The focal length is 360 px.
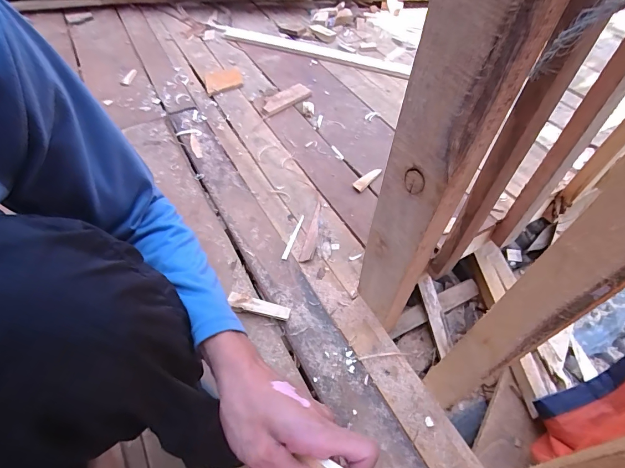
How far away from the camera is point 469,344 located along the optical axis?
445 mm

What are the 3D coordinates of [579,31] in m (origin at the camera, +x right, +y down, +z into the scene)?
(0.268, -0.204, 0.362)

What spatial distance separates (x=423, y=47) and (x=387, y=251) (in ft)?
0.928

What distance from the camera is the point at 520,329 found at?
352mm

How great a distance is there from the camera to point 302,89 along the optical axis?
1.176 metres

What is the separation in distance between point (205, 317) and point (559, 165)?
67.6 centimetres

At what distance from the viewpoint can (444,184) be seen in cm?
37.0

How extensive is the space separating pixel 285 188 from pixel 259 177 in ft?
0.283

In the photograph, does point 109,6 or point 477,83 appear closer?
point 477,83

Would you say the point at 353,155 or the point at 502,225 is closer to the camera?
the point at 502,225

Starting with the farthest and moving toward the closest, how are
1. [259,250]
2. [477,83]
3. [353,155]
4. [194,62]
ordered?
[194,62]
[353,155]
[259,250]
[477,83]

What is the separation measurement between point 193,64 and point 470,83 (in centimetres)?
125.9

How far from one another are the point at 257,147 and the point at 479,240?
62.7 cm

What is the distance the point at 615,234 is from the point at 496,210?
0.624 metres

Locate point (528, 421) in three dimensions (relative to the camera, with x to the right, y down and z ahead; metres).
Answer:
(0.496, 0.431, 0.828)

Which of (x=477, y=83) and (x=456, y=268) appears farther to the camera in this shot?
(x=456, y=268)

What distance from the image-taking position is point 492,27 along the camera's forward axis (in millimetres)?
264

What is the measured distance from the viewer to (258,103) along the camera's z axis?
1.128m

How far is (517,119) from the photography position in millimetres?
476

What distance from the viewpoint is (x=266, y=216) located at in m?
0.839

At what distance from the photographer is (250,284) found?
0.731 m

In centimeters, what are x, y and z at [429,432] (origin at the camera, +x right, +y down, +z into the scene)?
(18.1, 30.9, 55.9)

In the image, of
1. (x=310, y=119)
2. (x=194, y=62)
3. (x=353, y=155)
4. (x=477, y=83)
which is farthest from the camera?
(x=194, y=62)
